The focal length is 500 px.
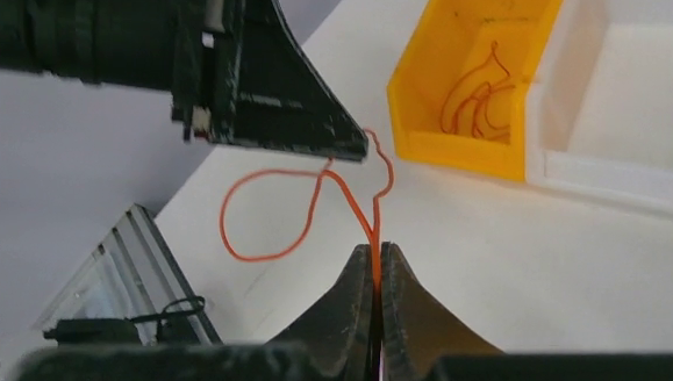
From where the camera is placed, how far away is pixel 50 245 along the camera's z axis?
2.280ft

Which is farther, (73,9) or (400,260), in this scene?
(73,9)

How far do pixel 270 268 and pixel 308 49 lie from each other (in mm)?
289

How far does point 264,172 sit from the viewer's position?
0.581 m

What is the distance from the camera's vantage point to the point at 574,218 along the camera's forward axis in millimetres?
356

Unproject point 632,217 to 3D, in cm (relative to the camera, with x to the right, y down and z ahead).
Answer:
(20.8, 1.9, 33.3)

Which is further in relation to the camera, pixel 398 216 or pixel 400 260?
pixel 398 216

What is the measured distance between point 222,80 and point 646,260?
29.0 cm

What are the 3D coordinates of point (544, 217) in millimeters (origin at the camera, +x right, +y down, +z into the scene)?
(159, 21, 370)

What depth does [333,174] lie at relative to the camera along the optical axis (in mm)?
514

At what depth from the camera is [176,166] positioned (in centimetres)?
72.3

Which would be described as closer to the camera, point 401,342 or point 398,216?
point 401,342

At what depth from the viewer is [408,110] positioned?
1.391 ft

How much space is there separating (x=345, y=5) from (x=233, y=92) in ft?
1.479

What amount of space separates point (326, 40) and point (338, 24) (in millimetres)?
25

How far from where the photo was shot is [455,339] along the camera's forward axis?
7.5cm

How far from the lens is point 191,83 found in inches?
8.55
